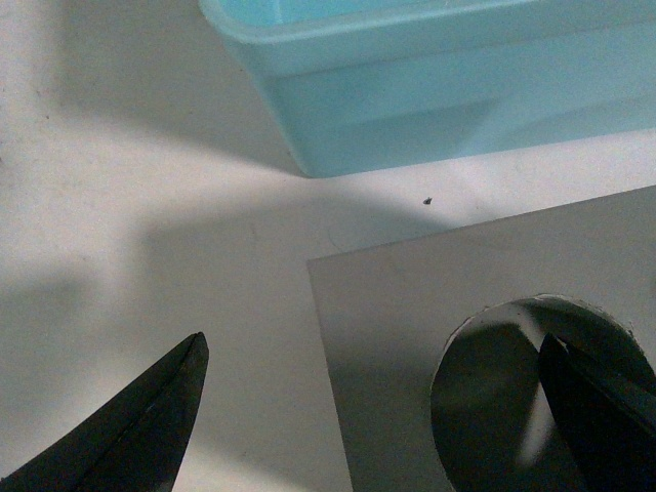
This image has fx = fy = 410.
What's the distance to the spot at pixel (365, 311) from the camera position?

93 millimetres.

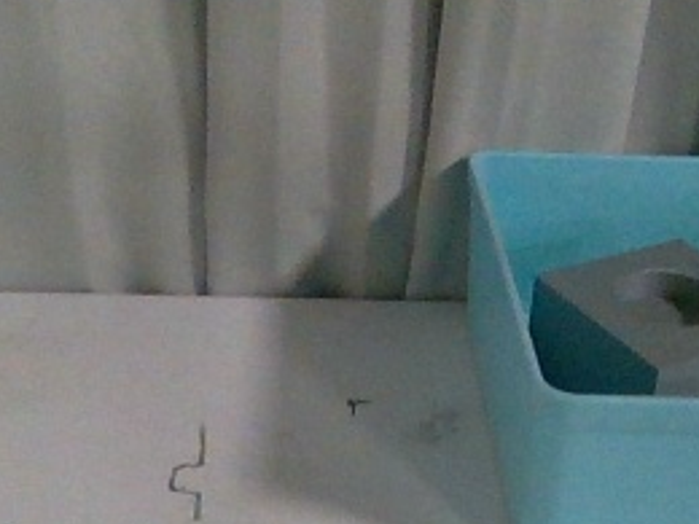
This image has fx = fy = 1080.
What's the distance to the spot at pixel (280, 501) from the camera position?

495 millimetres.

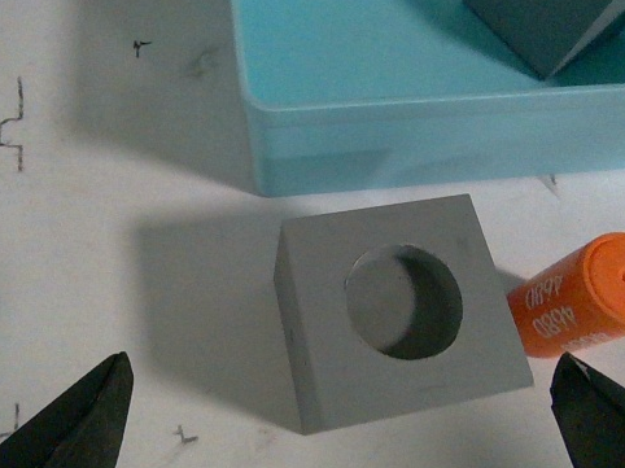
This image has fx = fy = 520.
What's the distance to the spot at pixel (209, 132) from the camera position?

334 millimetres.

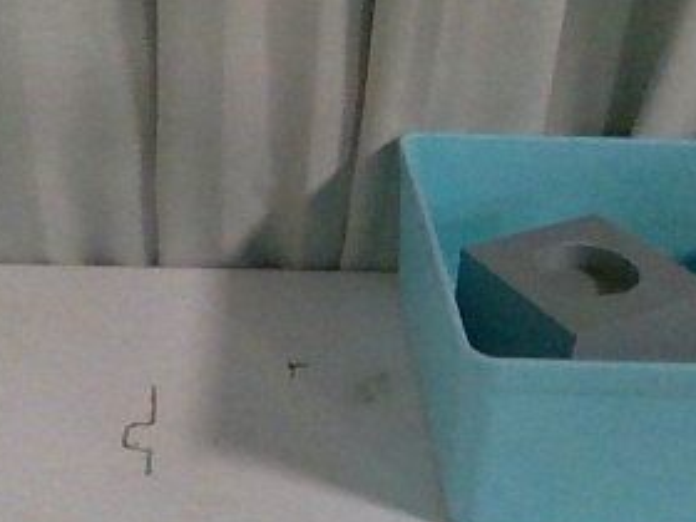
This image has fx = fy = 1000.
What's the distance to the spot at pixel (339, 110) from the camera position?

592 millimetres.

